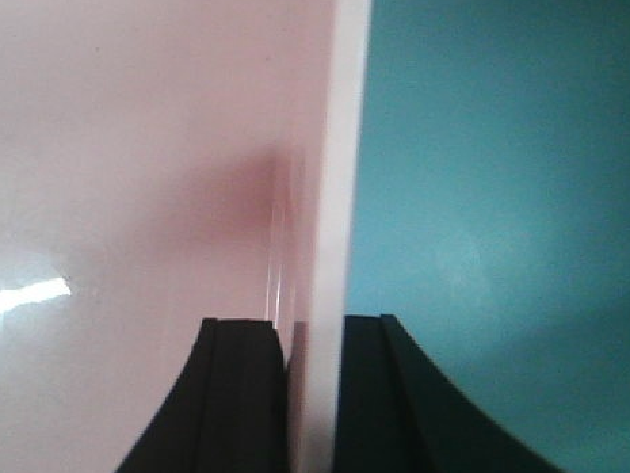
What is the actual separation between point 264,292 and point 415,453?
99 mm

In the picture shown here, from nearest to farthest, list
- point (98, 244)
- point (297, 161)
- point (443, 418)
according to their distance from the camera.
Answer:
point (443, 418) < point (297, 161) < point (98, 244)

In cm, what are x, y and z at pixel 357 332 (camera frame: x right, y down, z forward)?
(0.6, 1.5, 10.4)

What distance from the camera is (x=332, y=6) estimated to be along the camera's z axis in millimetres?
110

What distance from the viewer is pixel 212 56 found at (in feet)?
0.556

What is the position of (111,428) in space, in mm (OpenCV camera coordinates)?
(-54, 51, 182)

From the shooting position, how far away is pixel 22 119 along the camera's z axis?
167 mm

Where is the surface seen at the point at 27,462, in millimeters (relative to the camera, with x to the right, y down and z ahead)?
(-76, 60, 181)

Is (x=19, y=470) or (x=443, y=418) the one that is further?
(x=19, y=470)

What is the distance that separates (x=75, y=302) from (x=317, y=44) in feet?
0.315

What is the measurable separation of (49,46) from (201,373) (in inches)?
4.28

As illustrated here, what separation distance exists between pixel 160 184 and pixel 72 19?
4.7 cm

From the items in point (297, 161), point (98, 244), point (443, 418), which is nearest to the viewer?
point (443, 418)

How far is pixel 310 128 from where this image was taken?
0.131 meters

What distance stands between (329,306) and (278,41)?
3.70 inches

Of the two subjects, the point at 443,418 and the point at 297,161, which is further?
the point at 297,161

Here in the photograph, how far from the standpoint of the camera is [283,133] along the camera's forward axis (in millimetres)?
172

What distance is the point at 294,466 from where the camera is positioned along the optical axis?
0.083m

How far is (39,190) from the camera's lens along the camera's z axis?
0.557 feet

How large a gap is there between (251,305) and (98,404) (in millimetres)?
48

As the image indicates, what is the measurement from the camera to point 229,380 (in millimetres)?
96

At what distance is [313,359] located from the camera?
0.299ft
